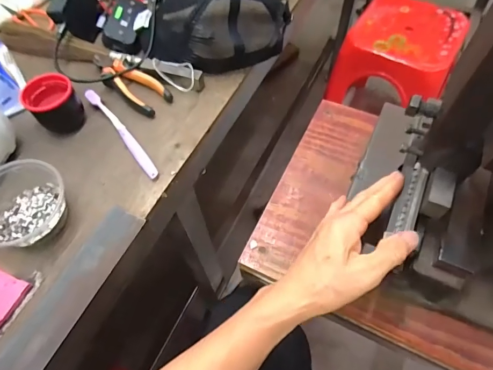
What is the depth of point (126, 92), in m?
0.52
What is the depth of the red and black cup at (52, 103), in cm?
49.4
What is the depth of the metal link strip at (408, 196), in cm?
33.1
